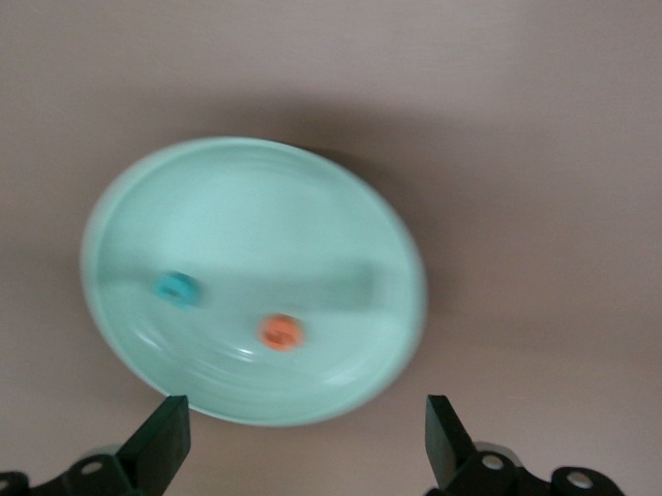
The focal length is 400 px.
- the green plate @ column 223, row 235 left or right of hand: Left
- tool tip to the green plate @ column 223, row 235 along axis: 3.3 in
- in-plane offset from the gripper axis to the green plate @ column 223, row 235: 2.2 in to the left; 2.6 in up
